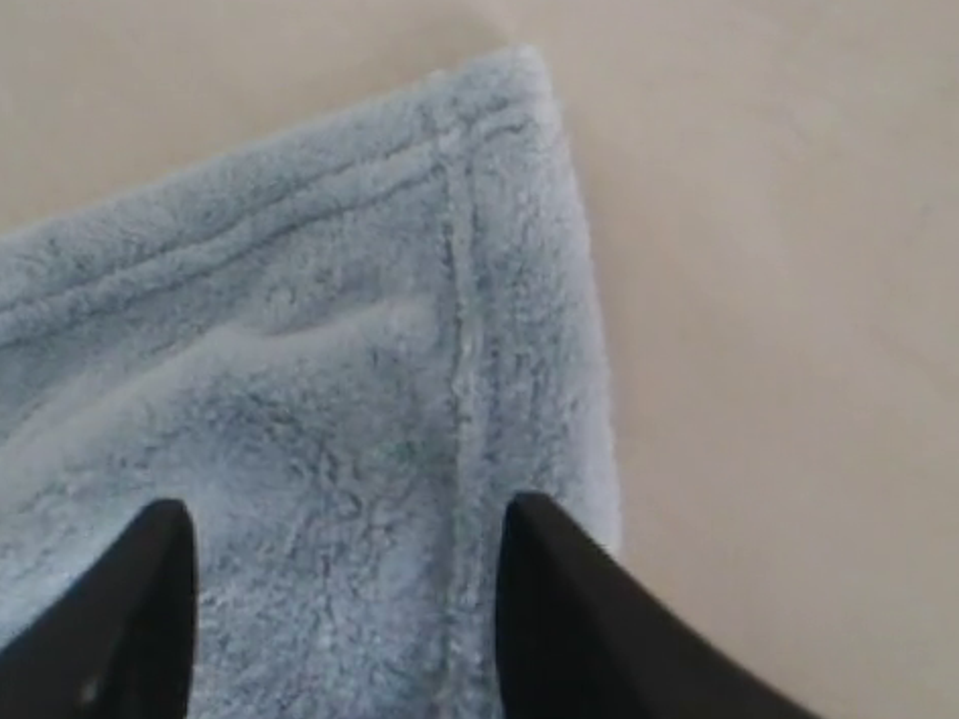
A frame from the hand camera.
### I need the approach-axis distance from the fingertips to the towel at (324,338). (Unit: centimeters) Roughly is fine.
6 centimeters

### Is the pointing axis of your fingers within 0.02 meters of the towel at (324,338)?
Yes

